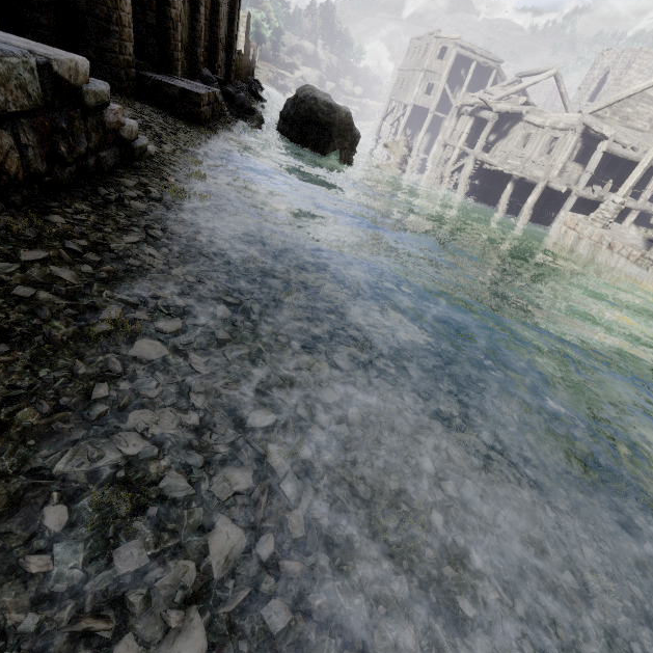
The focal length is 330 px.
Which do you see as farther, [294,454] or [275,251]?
[275,251]

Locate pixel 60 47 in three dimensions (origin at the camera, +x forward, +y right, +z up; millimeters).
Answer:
(9142, -7308, 7684)

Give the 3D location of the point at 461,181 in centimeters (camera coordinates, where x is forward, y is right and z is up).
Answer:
(2326, 950, 1022)

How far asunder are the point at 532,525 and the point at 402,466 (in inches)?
54.6

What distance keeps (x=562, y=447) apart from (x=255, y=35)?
105582 millimetres

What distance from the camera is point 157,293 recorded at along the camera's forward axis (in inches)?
141

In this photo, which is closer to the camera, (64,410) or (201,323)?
(64,410)

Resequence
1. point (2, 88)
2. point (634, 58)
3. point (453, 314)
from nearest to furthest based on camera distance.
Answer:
point (2, 88) < point (453, 314) < point (634, 58)

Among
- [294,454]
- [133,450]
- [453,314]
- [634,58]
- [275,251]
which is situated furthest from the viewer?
[634,58]

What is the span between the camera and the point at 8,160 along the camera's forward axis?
3476 mm

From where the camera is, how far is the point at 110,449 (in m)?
2.11

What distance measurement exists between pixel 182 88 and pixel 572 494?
1502 centimetres

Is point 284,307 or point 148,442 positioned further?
point 284,307

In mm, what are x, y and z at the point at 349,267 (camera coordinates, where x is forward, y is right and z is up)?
(6867, 476, 1225)

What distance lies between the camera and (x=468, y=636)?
2.14m

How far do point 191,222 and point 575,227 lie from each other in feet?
51.2

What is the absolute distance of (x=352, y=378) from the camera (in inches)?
150

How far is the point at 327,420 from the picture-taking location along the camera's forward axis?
309cm

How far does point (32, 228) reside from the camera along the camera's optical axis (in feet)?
11.0

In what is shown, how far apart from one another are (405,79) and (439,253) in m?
35.7

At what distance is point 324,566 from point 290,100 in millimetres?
29479

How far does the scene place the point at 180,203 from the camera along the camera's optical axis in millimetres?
5777

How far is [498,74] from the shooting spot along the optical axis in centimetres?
3345
